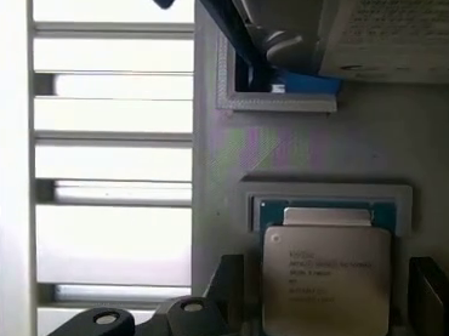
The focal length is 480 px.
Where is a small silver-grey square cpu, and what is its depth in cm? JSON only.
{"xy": [326, 284], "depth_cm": 15.5}
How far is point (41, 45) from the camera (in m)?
0.177
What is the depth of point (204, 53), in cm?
16.8
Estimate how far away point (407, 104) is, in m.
0.166
